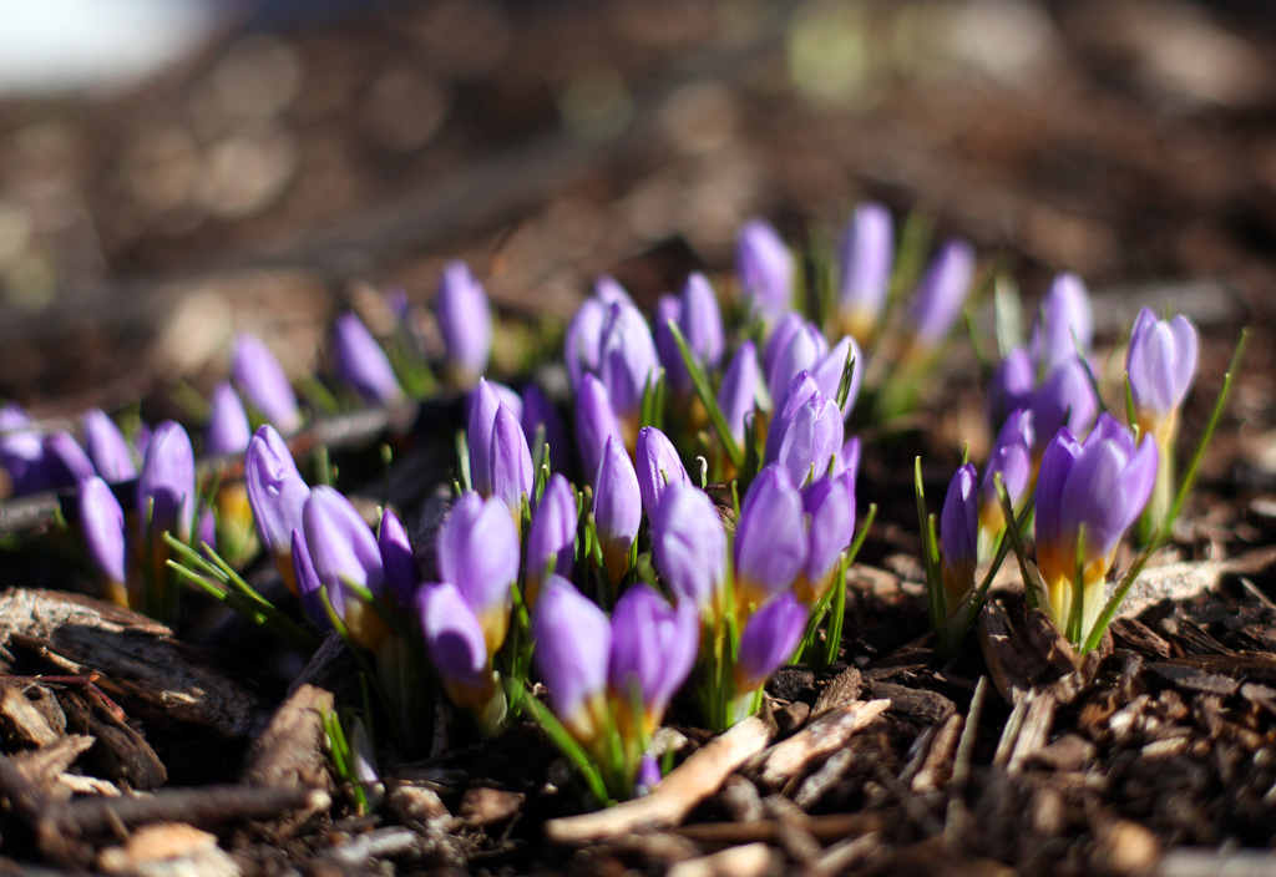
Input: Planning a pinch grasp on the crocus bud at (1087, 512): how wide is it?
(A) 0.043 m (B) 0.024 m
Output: (B) 0.024 m
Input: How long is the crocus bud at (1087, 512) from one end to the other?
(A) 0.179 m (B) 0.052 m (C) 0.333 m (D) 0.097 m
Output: (B) 0.052 m
